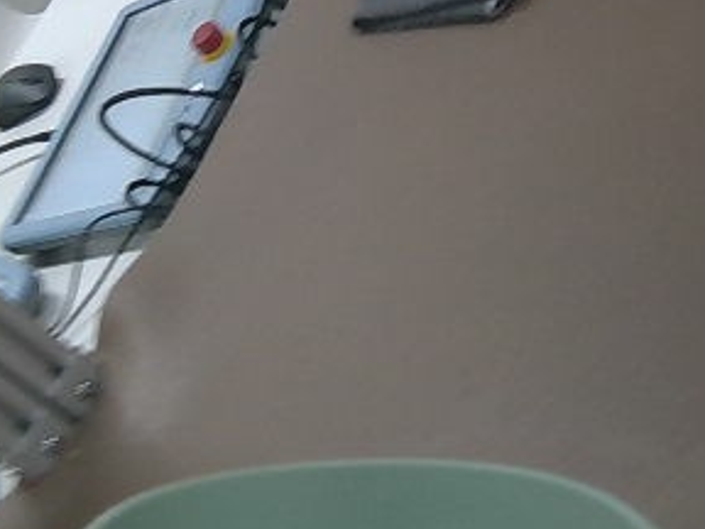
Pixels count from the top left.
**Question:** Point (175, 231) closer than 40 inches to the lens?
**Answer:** Yes

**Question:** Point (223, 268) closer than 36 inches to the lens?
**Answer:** Yes

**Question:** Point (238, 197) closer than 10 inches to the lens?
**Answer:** No

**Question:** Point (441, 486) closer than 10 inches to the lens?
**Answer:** Yes

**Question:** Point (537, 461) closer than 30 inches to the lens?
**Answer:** Yes

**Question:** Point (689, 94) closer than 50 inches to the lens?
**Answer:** Yes

